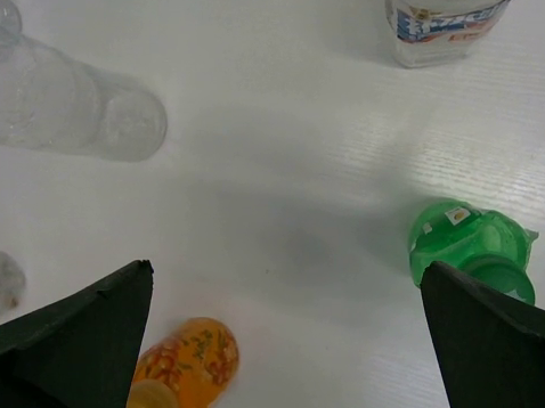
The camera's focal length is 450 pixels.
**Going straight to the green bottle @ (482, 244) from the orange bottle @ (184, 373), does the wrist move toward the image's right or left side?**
Right.

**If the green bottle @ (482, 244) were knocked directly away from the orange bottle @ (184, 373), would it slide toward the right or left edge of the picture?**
Right.

